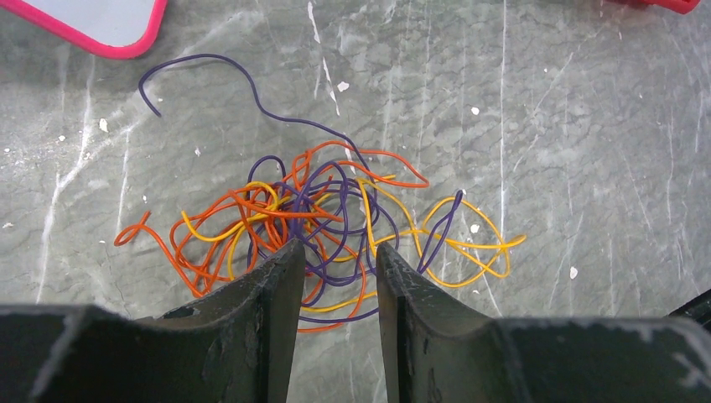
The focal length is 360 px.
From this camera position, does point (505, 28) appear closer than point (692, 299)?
Yes

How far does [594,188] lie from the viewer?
32.9 cm

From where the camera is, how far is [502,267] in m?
0.278

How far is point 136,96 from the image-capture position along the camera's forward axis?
202mm

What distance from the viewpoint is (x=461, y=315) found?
0.075 metres

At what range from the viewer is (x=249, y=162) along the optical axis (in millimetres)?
220

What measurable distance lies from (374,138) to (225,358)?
0.209 metres

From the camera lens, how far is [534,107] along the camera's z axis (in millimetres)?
315

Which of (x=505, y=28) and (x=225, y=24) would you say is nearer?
(x=225, y=24)

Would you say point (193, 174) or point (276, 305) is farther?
point (193, 174)

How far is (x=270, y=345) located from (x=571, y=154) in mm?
327

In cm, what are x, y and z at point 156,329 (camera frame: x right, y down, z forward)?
(-2.2, 1.4, 4.1)

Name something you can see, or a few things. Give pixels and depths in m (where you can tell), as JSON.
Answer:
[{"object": "tangled cables", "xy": [319, 219]}, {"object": "table", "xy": [587, 125], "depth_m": 0.338}]

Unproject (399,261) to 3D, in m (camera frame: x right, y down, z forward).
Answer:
(0.014, 0.019, 0.116)

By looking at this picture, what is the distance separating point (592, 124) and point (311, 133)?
275mm

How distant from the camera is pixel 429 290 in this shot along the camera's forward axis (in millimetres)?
93

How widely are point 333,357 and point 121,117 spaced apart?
0.604 ft

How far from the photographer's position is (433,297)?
8.8 cm
